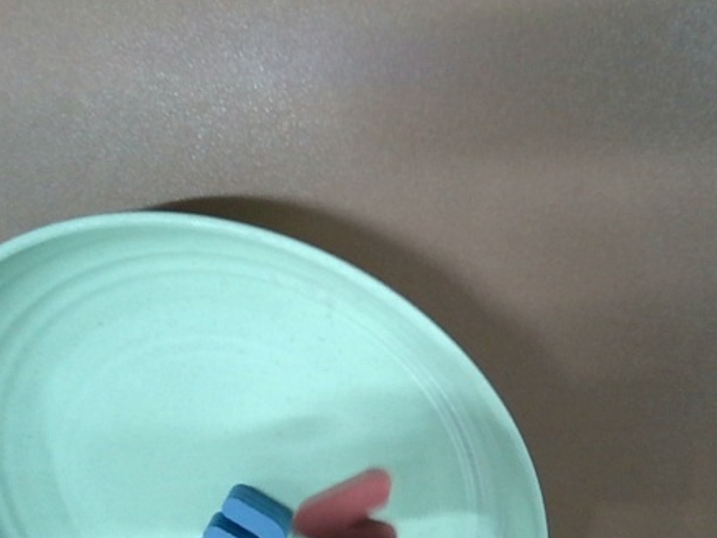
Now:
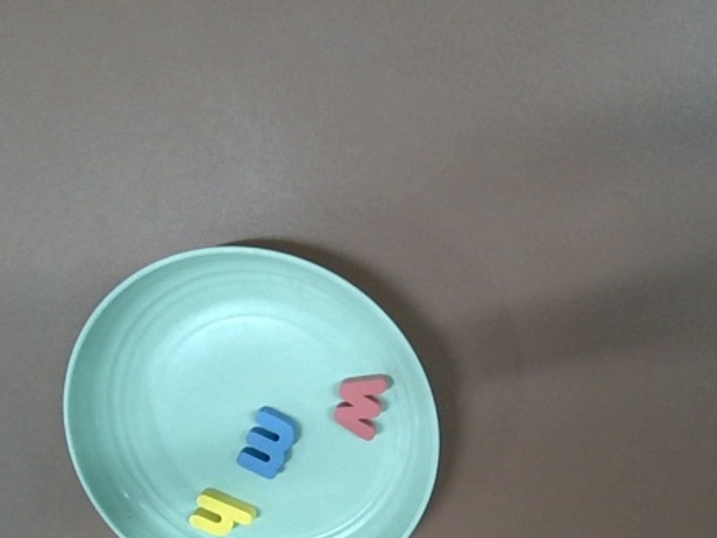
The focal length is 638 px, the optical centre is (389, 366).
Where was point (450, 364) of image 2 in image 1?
[570, 462]
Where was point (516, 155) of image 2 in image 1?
out of view
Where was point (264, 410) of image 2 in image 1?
[240, 494]
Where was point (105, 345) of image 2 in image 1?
out of view
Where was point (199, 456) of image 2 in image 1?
out of view
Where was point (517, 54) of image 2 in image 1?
out of view
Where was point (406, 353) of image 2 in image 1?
[511, 455]
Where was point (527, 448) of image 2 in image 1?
out of view
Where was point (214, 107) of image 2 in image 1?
out of view
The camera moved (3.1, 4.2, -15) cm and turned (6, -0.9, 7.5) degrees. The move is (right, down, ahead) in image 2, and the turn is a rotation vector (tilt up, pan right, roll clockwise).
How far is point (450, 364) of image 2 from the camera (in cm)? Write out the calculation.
Match in image 1: (570, 462)
Lens distortion: small
Without the rotation = (570, 462) rotated by (-6, 0.9, -7.5) degrees = (600, 506)
Shift in x = 600 - 450 = 150 px
Pixels from centre = 600 - 389 = 211 px
Depth = (focal length · move right - pixels from centre · move ahead) / shift = (638 · 3.1 - 211 · (-15)) / 150 = (1977.8 - (-3165)) / 150 = 5142.8 / 150 = 34.3 cm
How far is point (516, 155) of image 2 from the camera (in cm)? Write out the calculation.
Match in image 1: out of view, so can't triangulate
Depth by eye ≈ 30.5 cm
